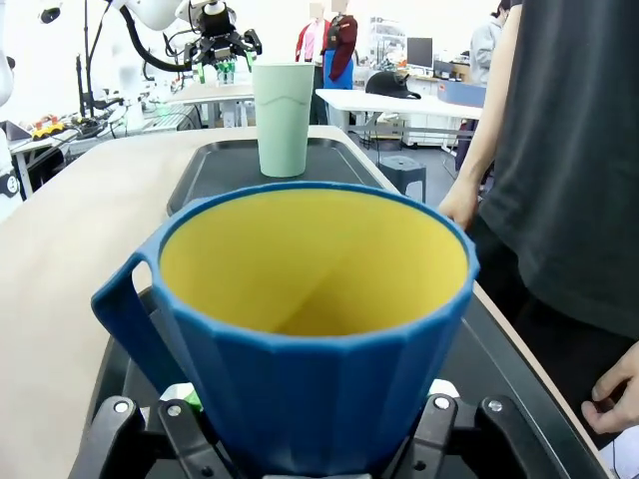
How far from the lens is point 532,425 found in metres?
0.17

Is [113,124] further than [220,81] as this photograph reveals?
No

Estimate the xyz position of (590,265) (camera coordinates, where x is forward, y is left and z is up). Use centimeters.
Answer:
(27.9, -26.1, -1.8)

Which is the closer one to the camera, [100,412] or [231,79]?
[100,412]

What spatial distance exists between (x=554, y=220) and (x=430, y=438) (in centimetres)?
32.3

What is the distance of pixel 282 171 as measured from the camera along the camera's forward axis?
0.51m

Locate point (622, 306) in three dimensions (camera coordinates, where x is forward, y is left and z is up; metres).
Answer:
(0.255, -0.290, -0.057)

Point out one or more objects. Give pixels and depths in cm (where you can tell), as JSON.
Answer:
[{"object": "tumbler", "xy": [282, 119], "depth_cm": 46.3}, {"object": "blue cup", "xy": [311, 319]}]

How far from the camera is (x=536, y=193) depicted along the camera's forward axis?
355mm

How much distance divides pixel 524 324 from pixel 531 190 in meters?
0.16

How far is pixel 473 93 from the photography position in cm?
143.9

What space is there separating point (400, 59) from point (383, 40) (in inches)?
14.22

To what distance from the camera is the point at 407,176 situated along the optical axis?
6.990ft

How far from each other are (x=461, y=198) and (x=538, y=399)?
1.379ft

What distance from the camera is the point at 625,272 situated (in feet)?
0.81

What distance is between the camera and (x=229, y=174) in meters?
0.52

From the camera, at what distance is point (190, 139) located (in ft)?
2.37

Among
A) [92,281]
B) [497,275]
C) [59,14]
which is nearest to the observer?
[92,281]
